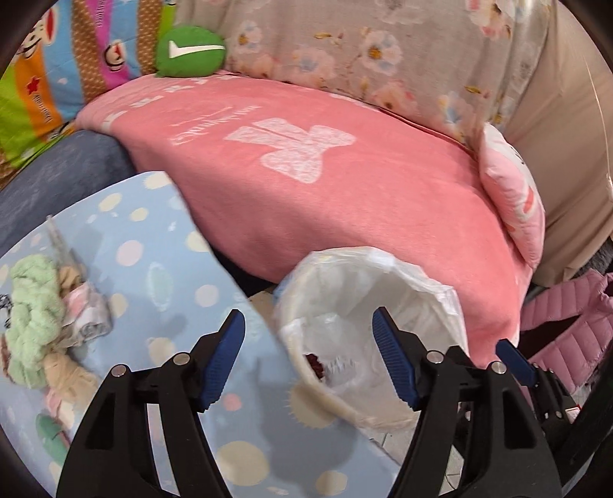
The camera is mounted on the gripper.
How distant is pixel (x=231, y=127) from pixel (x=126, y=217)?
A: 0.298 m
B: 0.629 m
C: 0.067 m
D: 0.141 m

A: 0.298 m

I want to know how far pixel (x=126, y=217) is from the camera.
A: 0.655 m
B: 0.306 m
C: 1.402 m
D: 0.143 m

B: 0.306 m

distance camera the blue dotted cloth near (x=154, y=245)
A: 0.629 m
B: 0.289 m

B: 0.289 m

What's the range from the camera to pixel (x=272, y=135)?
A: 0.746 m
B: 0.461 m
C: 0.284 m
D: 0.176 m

B: 0.461 m

